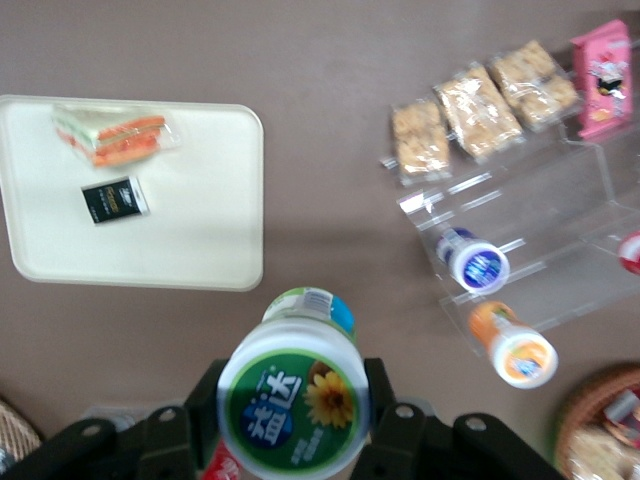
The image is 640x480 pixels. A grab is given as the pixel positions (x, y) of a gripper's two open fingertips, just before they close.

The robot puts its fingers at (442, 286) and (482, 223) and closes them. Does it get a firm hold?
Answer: Yes

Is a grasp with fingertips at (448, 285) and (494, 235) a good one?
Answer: Yes

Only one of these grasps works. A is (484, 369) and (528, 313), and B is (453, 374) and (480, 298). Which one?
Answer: A

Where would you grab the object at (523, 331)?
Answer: [[482, 368], [542, 322]]

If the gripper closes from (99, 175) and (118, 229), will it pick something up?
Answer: Yes

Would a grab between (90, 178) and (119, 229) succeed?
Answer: Yes

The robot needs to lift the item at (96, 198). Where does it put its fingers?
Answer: [[99, 174], [127, 227]]

